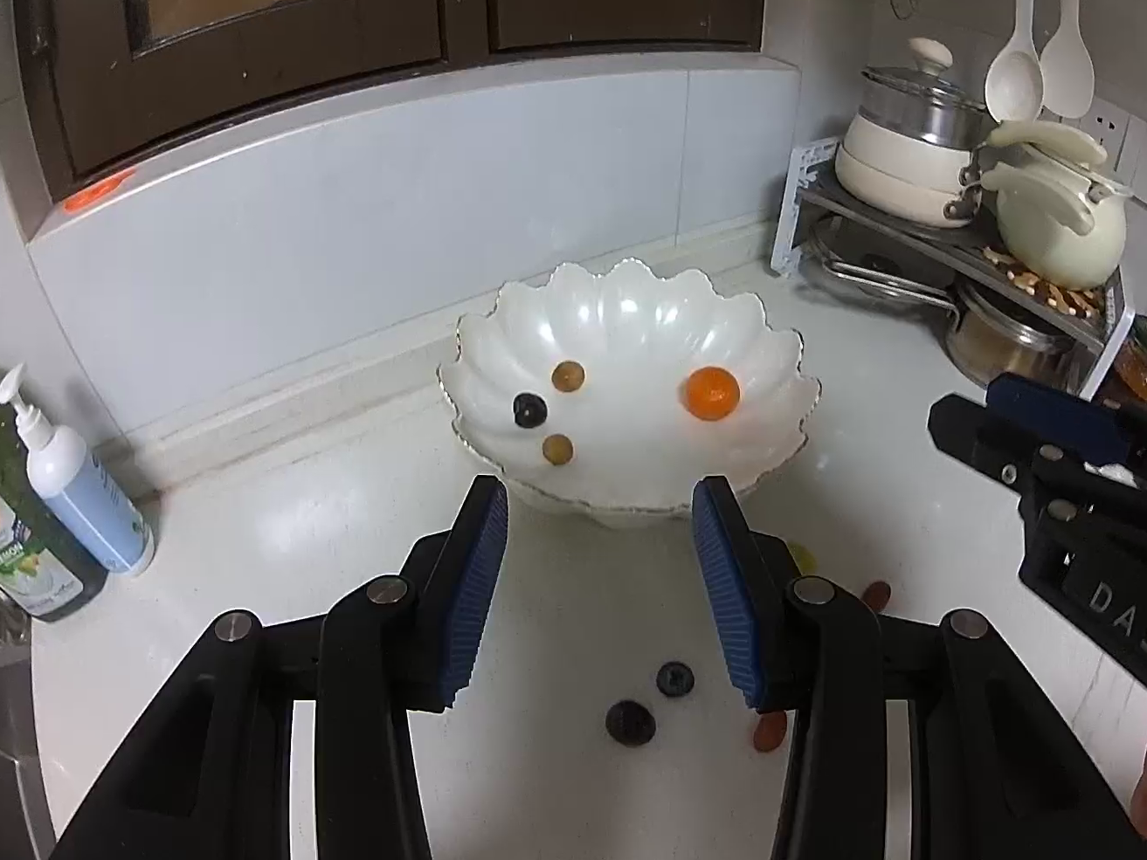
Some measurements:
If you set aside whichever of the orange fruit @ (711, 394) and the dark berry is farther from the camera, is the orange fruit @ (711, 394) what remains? No
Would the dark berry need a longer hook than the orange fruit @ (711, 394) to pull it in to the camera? No
